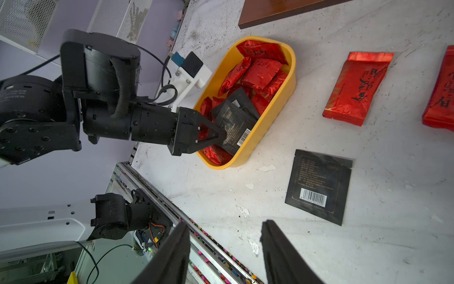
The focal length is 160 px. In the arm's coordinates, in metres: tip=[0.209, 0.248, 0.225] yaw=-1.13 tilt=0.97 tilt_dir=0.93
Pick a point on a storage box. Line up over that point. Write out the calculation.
Storage box: at (277, 108)
Where the gripper would land: (299, 212)
Gap right in the image ≈ -0.004 m
Gap up in the image ≈ 0.162 m
Image right, in the arm's axes = (cos(yaw), sin(yaw)) = (cos(-1.13), sin(-1.13)) = (0.427, -0.904)
Image up, in the arm's axes = (-sin(yaw), cos(yaw)) = (0.904, 0.427)
Move = gap right * image right + gap up * image up = -0.004 * (0.427, -0.904) + 0.162 * (0.904, 0.427) = (0.145, 0.073) m
Goal = tip + move = (0.209, 0.248) + (0.145, 0.073) = (0.354, 0.321) m
Length of the move = sqrt(0.145^2 + 0.073^2) = 0.162 m
Lined up already (within 0.02 m)? 0.162 >= 0.02, so no
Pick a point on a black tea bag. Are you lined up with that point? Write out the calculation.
Black tea bag: at (237, 125)
Where the gripper would land: (299, 212)
Gap right in the image ≈ -0.080 m
Gap up in the image ≈ 0.145 m
Image right, in the arm's axes = (cos(yaw), sin(yaw)) = (cos(-1.13), sin(-1.13)) = (0.427, -0.904)
Image up, in the arm's axes = (-sin(yaw), cos(yaw)) = (0.904, 0.427)
Move = gap right * image right + gap up * image up = -0.080 * (0.427, -0.904) + 0.145 * (0.904, 0.427) = (0.097, 0.134) m
Goal = tip + move = (0.209, 0.248) + (0.097, 0.134) = (0.306, 0.382) m
Length of the move = sqrt(0.097^2 + 0.134^2) = 0.165 m
Lined up (within 0.02 m)? 0.165 >= 0.02, so no
